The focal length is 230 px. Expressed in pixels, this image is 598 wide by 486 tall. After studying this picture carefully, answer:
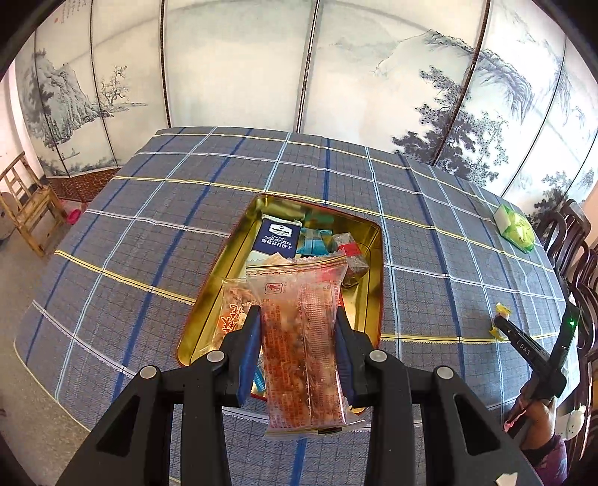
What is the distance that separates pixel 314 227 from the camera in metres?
0.328

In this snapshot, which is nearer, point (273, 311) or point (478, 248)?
point (273, 311)

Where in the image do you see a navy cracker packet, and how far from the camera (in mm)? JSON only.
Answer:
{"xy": [279, 239], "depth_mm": 297}

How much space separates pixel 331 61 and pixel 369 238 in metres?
0.562

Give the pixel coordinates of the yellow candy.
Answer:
[501,310]

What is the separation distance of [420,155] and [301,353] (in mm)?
817

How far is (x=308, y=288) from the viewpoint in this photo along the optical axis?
11.2cm

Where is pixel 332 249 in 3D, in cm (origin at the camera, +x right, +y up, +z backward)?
(4.4, 0.6, -28.9)

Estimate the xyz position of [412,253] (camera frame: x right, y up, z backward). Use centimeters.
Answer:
(18.4, 0.1, -33.8)

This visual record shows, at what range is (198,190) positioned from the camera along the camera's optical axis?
0.368m

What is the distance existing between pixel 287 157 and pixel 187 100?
0.510 metres

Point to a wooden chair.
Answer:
(26,206)

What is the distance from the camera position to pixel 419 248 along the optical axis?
0.348 meters

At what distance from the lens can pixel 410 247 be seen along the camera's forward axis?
1.135 feet

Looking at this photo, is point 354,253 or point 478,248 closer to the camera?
point 354,253

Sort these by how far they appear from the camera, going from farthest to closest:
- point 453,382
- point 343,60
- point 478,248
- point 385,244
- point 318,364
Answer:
point 343,60 > point 478,248 > point 385,244 > point 318,364 > point 453,382

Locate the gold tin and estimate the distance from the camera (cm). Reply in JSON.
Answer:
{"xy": [376, 269], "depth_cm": 27.2}

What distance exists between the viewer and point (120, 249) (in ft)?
0.898

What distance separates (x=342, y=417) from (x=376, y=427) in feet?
0.171

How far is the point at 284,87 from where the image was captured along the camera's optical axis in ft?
1.873

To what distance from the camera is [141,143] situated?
2.508 ft
